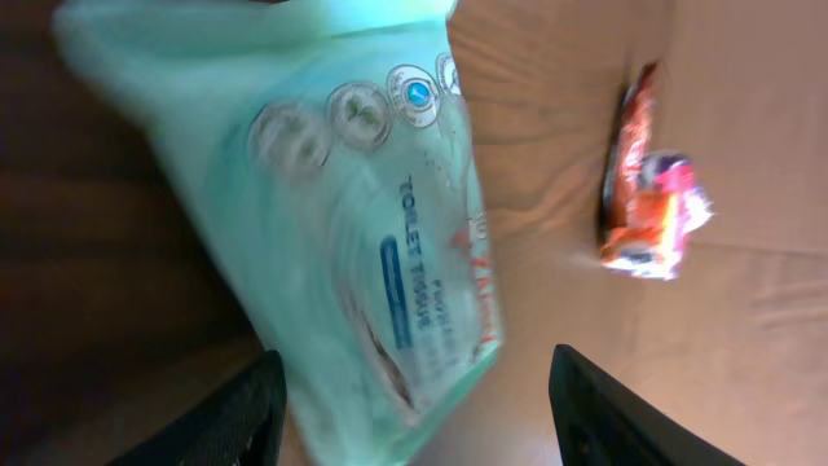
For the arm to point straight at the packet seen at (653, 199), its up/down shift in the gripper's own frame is 59 millimetres down.
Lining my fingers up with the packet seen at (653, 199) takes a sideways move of 217 millimetres to the right.
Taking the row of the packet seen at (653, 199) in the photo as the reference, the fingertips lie below it.
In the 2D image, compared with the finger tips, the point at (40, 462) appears lower.
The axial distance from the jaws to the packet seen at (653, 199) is 284 millimetres.
